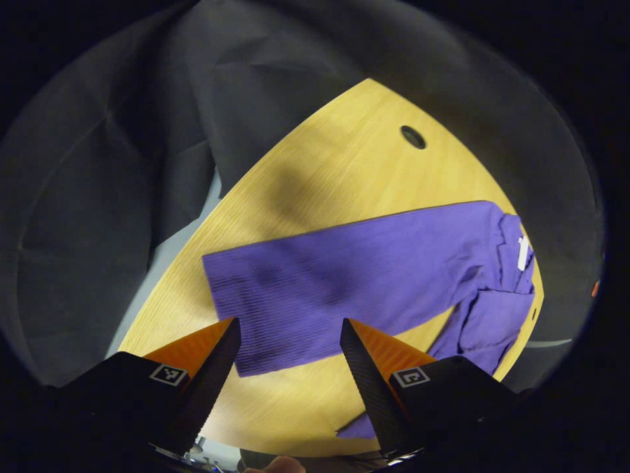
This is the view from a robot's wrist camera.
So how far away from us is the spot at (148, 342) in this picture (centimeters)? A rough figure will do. 13 cm
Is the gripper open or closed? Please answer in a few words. The gripper is open.
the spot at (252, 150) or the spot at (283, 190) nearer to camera the spot at (283, 190)
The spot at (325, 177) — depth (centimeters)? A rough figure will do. 21 cm
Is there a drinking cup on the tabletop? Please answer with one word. No
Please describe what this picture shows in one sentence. A purple garment with a ribbed section lies partly folded on a light wooden tabletop, viewed between two black and orange gripper fingers, with dark fabric surrounding the table.
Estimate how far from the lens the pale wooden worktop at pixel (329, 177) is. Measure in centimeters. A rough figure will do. 21 cm
